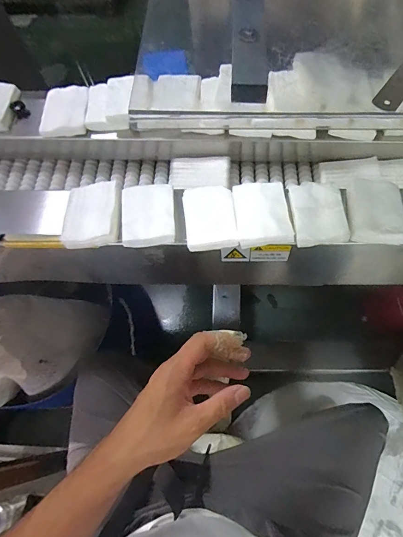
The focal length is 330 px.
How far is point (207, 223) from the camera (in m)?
0.455
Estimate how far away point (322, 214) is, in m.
0.453
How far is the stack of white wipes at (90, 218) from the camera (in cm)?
46.0
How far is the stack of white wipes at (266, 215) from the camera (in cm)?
46.5
